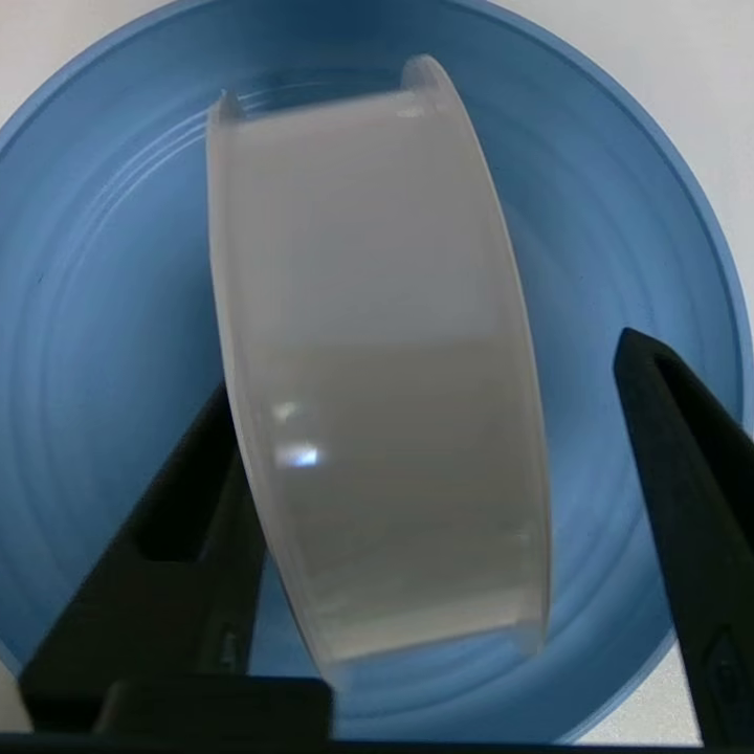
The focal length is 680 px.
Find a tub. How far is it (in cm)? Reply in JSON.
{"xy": [376, 357], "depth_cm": 8.9}
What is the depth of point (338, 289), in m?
0.091
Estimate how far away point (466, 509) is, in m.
0.094
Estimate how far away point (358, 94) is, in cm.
18.5
